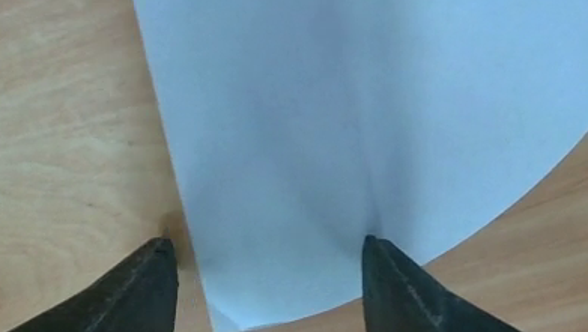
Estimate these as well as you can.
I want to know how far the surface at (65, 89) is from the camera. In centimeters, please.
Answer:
13.3cm
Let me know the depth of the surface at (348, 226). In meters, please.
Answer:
0.148m
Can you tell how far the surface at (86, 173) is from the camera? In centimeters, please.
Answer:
14.1cm
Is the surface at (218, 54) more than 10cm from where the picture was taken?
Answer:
yes
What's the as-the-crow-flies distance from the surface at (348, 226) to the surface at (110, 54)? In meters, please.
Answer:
0.064m
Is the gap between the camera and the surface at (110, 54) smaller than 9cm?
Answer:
no
